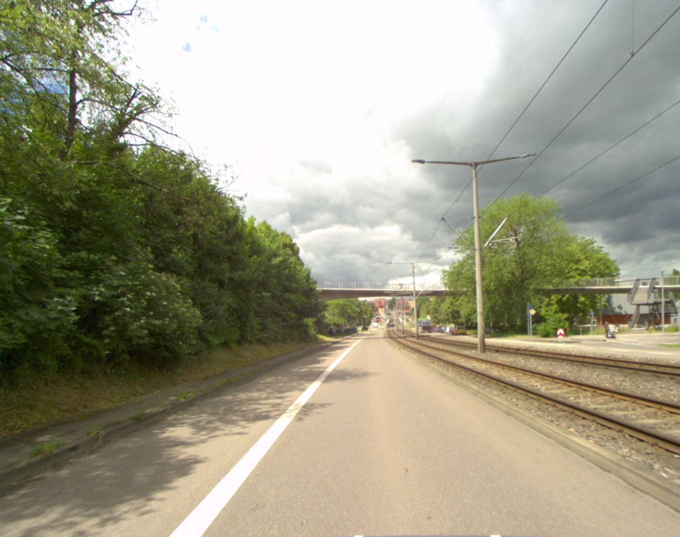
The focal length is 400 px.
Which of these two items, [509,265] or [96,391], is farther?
[509,265]

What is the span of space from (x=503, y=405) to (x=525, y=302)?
4640 cm

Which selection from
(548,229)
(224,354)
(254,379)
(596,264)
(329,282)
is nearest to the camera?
(254,379)

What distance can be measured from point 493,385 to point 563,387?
5.80 ft

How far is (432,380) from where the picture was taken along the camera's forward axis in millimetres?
11777

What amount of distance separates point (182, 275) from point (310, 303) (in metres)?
24.8

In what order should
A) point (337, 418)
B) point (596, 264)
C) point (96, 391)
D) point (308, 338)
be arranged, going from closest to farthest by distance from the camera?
1. point (337, 418)
2. point (96, 391)
3. point (308, 338)
4. point (596, 264)

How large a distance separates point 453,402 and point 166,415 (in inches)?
233

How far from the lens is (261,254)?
87.7 feet

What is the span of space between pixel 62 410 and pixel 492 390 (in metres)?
9.47

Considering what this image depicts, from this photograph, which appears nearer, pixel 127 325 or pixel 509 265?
pixel 127 325

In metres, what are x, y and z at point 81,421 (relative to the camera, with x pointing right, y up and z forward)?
(-4.83, -2.88, 7.49)

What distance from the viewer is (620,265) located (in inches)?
2900

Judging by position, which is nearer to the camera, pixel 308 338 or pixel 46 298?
pixel 46 298

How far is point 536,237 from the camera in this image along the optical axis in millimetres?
48041

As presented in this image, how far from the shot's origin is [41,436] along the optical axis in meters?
6.47

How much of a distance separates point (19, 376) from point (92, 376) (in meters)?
2.20

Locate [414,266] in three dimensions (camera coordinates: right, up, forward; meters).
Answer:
(9.53, 0.06, 51.18)

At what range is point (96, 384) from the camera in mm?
9349

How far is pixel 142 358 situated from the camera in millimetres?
11617

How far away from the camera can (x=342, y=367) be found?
17.9 m

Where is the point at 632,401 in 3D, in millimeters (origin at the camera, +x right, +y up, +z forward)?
(5624, -2515, 7173)

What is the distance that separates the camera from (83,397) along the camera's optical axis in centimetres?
867
